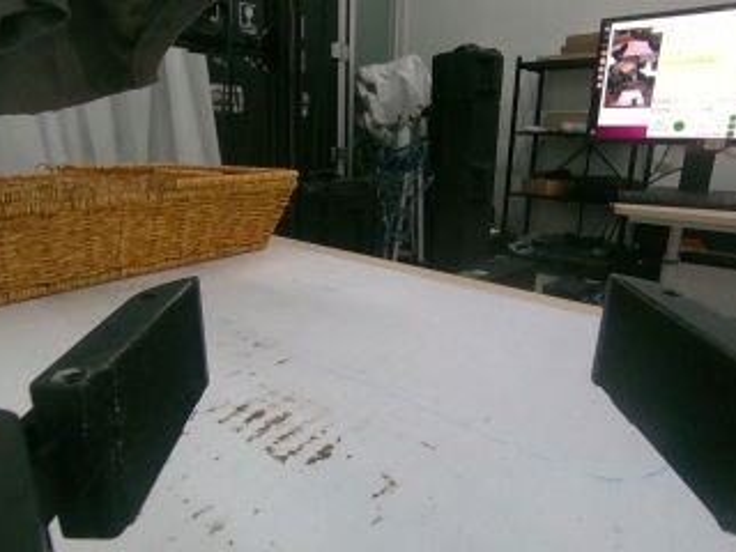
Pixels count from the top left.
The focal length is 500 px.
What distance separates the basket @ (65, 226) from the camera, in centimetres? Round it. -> 39 centimetres
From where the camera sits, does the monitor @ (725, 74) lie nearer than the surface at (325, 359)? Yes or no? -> No
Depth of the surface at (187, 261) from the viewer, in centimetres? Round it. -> 50 centimetres
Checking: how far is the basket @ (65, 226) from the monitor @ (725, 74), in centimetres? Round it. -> 156 centimetres
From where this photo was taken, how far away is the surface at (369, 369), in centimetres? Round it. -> 30 centimetres
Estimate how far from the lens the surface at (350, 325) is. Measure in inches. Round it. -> 14 inches
